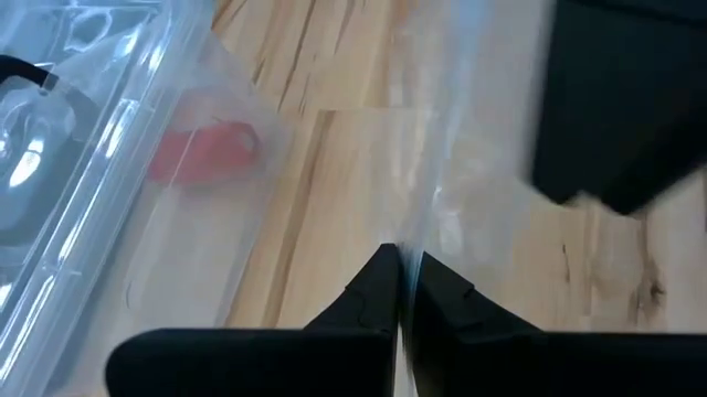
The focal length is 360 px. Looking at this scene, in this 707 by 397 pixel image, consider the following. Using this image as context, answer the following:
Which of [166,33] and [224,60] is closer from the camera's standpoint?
[166,33]

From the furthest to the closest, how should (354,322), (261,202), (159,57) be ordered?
1. (261,202)
2. (159,57)
3. (354,322)

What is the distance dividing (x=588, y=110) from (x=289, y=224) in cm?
26.5

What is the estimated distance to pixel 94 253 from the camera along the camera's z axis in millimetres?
167

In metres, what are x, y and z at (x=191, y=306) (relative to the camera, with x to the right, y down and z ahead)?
(-0.142, 0.089, 0.305)

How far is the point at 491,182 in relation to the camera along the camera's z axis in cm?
26.8

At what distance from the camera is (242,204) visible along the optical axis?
32.5cm

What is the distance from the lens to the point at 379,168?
0.986ft

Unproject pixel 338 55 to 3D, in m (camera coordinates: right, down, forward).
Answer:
(-0.018, -0.145, 0.351)

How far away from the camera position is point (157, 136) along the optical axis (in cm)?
18.1

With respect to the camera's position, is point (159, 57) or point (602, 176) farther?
point (159, 57)

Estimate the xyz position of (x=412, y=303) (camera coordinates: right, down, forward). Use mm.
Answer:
(13, 24, 85)

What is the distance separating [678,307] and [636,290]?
0.02 m

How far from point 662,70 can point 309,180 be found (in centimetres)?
27.4

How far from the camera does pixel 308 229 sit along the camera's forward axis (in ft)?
1.00

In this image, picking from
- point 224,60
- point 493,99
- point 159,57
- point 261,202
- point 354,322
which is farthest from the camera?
point 261,202

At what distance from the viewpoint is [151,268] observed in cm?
31.7

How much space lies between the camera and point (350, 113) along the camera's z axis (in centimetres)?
32.6

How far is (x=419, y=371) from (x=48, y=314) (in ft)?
0.56

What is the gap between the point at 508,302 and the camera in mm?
241

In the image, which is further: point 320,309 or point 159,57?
point 320,309

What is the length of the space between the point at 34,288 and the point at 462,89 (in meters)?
0.30

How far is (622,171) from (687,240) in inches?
8.55
